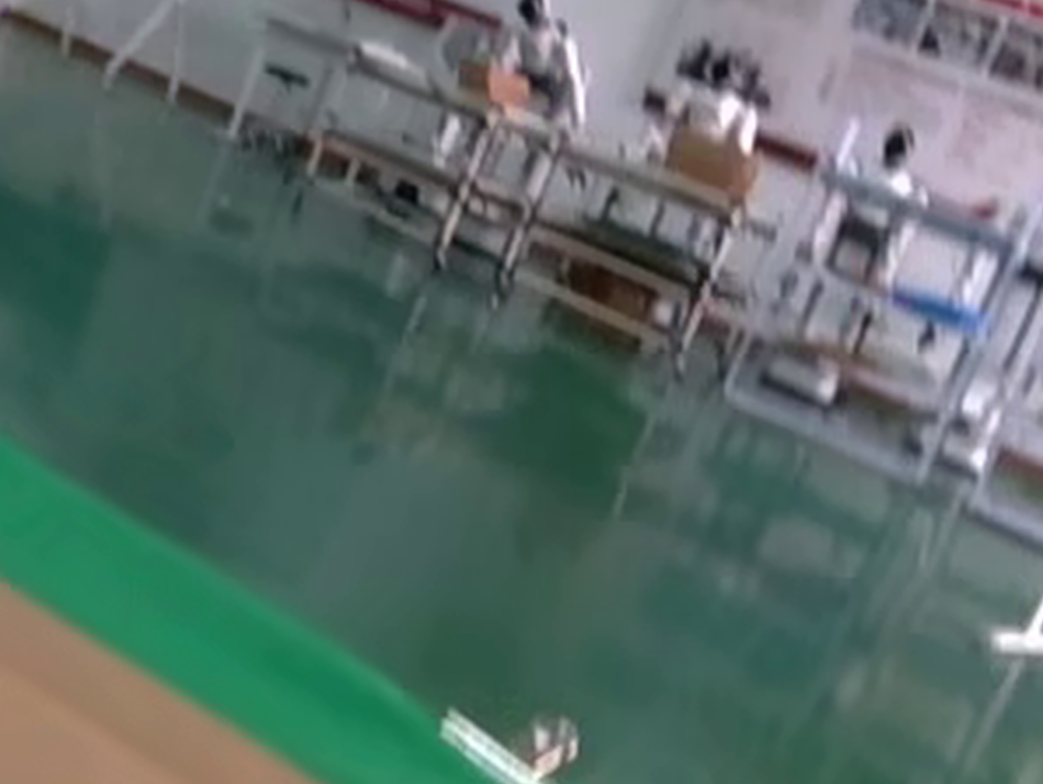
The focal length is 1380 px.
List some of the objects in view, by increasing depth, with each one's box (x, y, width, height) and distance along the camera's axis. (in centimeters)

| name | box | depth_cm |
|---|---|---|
| brown cardboard box | [665, 126, 95, 77] | 499.4 |
| white humanoid robot | [808, 126, 116, 161] | 510.1 |
| brown cardboard box | [560, 259, 105, 95] | 525.6 |
| brown cardboard box | [458, 63, 74, 45] | 536.9 |
| white humanoid robot | [648, 42, 115, 116] | 568.5 |

